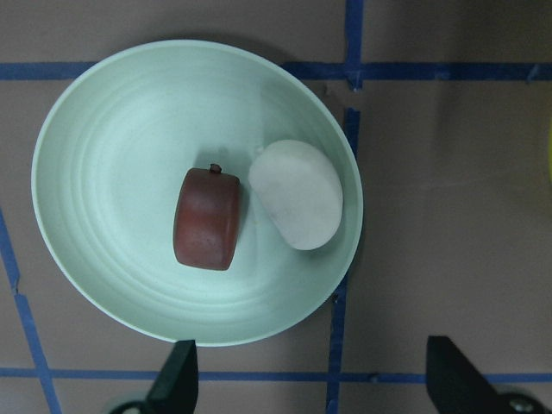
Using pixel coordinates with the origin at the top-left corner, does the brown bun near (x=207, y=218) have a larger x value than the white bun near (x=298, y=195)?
no
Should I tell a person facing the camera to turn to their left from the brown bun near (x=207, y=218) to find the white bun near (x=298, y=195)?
yes
